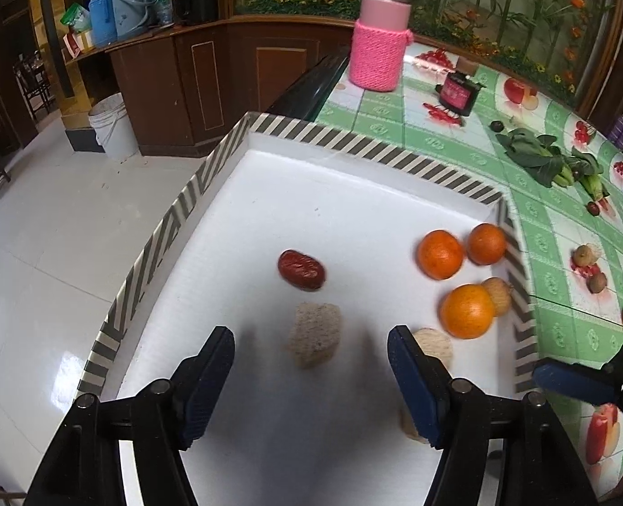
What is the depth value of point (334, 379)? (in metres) about 0.134 metres
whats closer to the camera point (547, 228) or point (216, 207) point (216, 207)
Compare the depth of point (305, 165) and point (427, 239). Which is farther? point (305, 165)
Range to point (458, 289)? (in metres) about 0.149 metres
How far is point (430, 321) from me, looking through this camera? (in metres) about 0.158 metres
